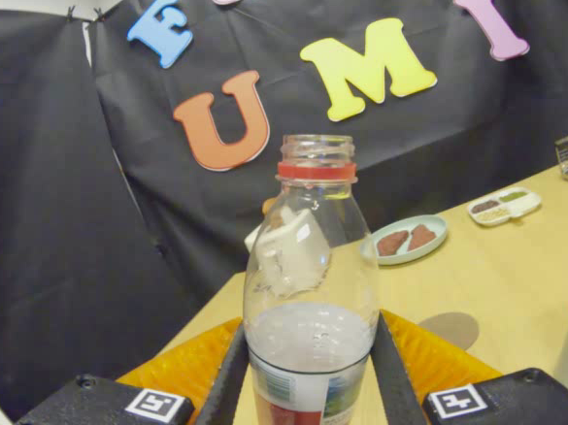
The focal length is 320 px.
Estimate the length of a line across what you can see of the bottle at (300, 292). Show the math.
Actual size ≈ 5.1 cm
Edges: (244, 292), (378, 292)
Size in the image = 378 - 244 = 134 px
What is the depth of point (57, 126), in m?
0.783
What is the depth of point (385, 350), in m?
0.109
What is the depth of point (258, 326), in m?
0.112
